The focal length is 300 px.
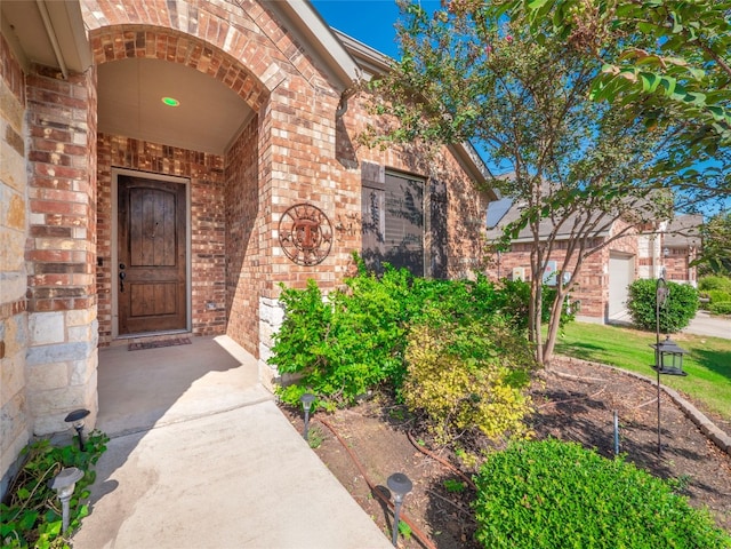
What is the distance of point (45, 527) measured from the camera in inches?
61.9

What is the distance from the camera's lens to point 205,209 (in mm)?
5668

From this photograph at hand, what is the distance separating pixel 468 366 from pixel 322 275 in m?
1.97

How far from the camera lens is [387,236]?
196 inches

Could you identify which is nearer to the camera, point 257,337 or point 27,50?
point 27,50

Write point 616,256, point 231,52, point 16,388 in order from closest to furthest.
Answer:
point 16,388, point 231,52, point 616,256

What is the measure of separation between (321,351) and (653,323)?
33.2 feet

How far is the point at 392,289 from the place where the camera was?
3.58m

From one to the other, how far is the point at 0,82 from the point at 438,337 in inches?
140

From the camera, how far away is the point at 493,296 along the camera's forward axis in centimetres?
460

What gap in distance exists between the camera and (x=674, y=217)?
3.83m

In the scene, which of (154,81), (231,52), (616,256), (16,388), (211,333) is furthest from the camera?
(616,256)

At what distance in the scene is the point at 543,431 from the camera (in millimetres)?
3008

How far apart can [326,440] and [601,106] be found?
4.95 metres

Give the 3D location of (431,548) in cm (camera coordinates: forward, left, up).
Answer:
(171, -37, -156)

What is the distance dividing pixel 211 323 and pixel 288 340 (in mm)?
3534

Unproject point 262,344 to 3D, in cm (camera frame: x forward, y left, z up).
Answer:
(351, 121, -82)

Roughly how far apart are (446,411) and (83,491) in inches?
101

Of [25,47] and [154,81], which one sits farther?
[154,81]

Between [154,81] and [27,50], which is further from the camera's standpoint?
[154,81]

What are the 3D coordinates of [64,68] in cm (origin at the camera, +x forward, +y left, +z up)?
(221, 222, 152)

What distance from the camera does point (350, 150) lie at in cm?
449

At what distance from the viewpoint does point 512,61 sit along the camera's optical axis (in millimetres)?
3303
